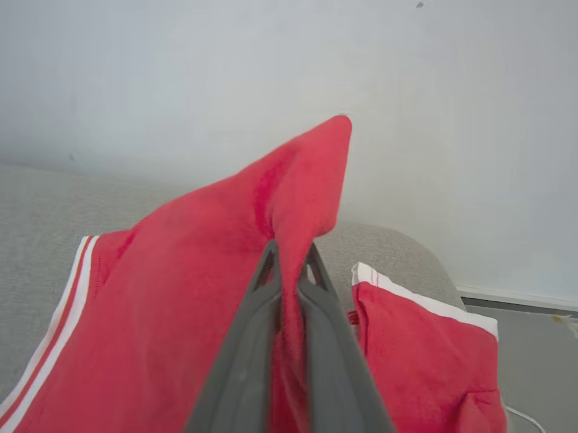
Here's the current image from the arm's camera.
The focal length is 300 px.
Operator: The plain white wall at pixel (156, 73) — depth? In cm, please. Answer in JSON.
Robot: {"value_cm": 36.4}
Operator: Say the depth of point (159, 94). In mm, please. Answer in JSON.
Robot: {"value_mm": 380}
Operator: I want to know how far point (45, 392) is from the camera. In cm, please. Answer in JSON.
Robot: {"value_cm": 17.4}
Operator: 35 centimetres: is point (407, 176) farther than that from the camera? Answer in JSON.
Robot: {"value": true}
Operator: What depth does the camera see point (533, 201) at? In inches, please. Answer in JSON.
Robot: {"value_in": 18.4}
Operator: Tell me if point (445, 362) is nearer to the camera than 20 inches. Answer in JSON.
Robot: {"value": true}
